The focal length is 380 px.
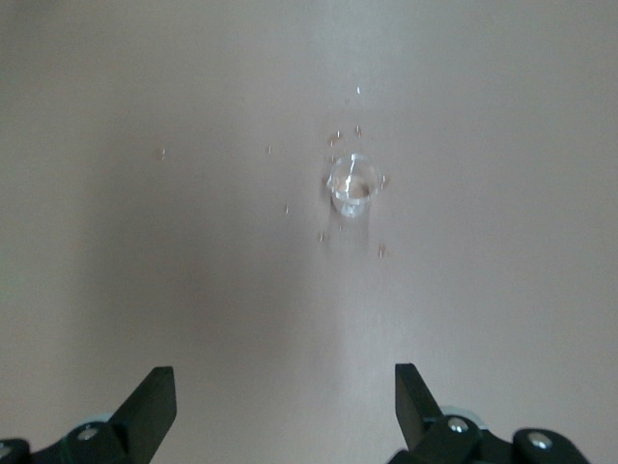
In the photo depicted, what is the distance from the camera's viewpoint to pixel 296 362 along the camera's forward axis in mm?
393

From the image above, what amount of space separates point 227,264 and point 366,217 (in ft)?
0.54

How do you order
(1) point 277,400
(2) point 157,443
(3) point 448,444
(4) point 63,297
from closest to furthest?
(3) point 448,444
(2) point 157,443
(1) point 277,400
(4) point 63,297

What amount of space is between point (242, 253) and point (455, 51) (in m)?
0.36

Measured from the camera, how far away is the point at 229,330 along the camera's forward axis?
1.325ft

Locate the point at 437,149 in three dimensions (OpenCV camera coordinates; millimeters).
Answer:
(149, -99, 439)

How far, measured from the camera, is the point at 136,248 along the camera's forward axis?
429 mm

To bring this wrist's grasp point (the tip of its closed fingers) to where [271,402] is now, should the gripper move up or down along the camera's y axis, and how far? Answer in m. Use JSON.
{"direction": "down", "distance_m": 0.115}

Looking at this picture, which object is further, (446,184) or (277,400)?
(446,184)

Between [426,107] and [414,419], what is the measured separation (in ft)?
1.34

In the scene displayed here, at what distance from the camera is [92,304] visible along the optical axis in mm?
417

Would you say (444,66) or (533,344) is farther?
(444,66)

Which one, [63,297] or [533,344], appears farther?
[63,297]

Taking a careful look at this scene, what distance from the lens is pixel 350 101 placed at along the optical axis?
1.504 feet

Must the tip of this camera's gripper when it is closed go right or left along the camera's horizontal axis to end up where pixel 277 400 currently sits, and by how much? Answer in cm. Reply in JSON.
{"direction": "left", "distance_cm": 2.4}

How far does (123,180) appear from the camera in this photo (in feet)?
1.47

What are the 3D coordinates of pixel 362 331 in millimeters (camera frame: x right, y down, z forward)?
(55, 104, 398)

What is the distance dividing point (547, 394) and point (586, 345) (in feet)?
0.22

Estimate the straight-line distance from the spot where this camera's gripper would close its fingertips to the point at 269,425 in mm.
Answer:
258

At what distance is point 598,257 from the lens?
0.40 meters

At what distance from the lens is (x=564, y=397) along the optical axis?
1.226 feet

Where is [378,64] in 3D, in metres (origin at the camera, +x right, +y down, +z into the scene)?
(0.084, -0.213, 0.468)

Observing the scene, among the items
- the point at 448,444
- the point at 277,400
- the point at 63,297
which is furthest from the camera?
the point at 63,297

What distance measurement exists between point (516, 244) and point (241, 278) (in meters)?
0.31

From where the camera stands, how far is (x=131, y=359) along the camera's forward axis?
40.1 centimetres

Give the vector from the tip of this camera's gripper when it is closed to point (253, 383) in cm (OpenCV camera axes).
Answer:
(-5.0, 9.7, 22.7)

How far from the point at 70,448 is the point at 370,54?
19.27 inches
